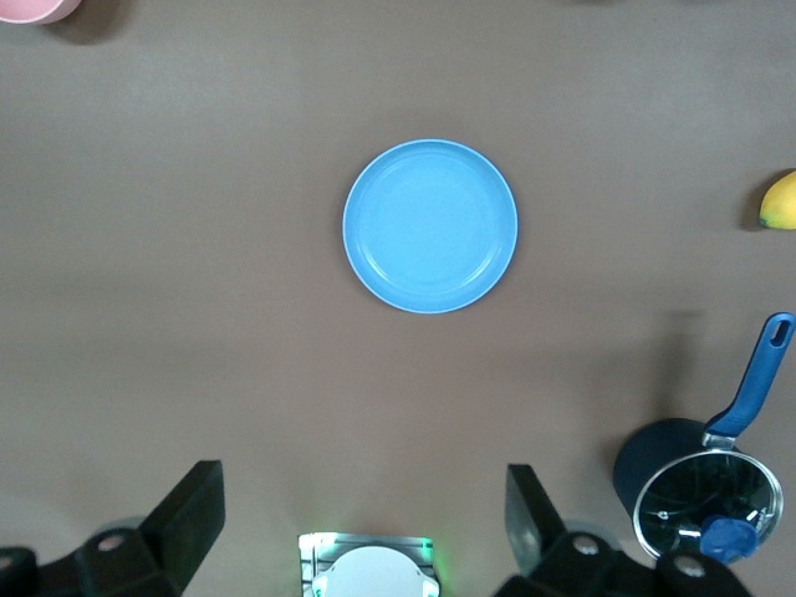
The estimated depth of the table at x=187, y=348 from the camera is 61.8 centimeters.
Edge to edge, the flat round blue plate at x=432, y=225 spans 19.9 centimeters.
The flat round blue plate at x=432, y=225 lies at roughly 55.6 centimeters from the camera.
